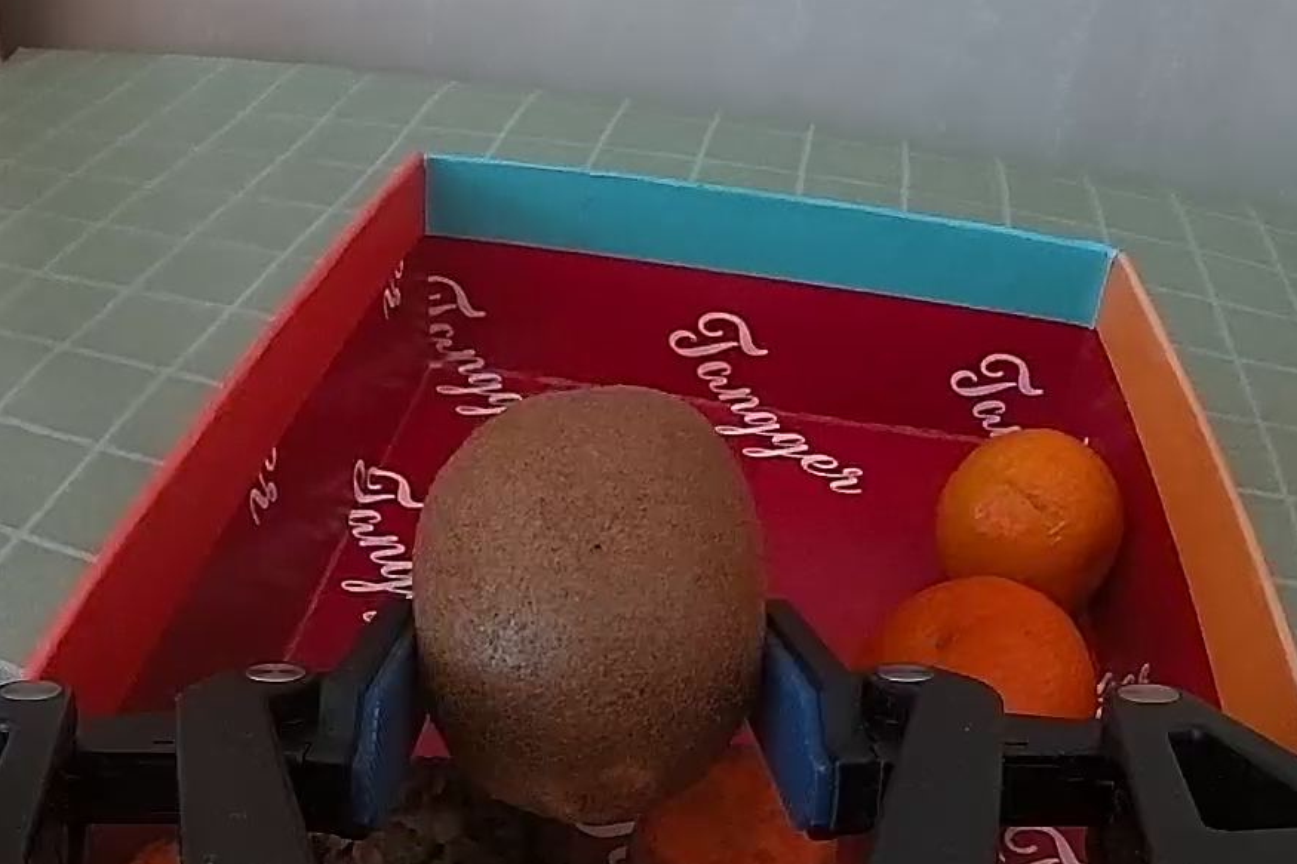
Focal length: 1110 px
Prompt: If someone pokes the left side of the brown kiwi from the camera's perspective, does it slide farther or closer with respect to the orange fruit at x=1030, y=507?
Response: closer

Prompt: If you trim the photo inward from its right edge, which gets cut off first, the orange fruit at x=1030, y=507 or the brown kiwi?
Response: the orange fruit

